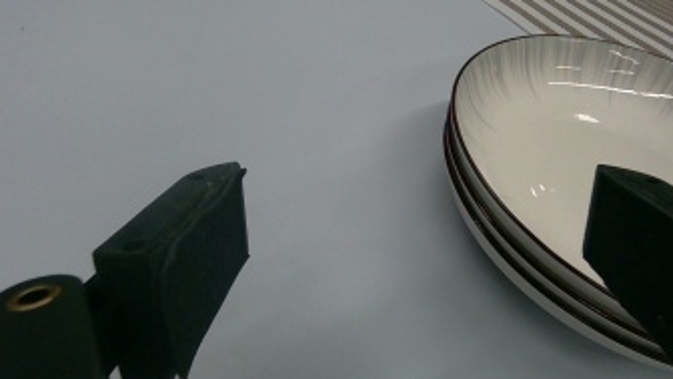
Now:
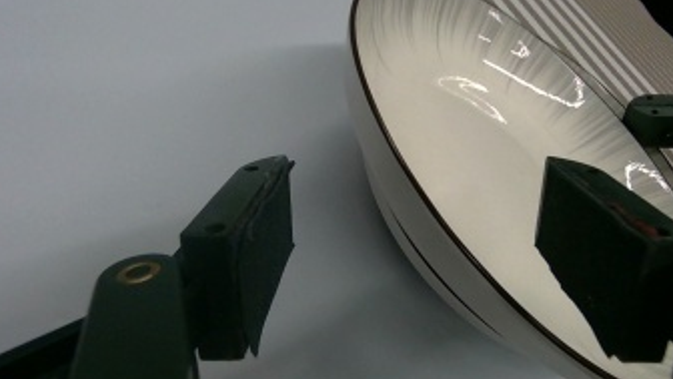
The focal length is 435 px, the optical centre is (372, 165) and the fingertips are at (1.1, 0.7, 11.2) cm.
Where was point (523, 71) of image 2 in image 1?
[621, 80]
